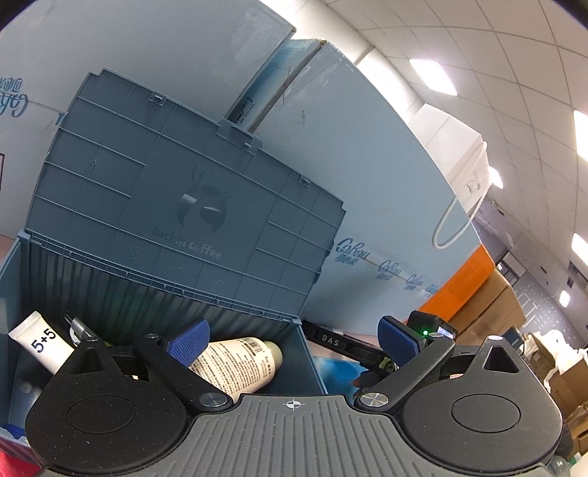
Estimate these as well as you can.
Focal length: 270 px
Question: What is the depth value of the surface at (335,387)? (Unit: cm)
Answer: Roughly 31.8cm from the viewpoint.

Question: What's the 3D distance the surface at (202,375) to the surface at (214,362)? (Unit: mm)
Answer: The distance is about 13mm.

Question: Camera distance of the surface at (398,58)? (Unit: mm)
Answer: Roughly 2924mm.

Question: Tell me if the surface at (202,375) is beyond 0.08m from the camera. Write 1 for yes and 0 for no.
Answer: 1

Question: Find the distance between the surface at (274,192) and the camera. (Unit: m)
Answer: About 0.175m from the camera.

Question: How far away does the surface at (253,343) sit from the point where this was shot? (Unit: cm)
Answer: Estimated at 18.9cm.

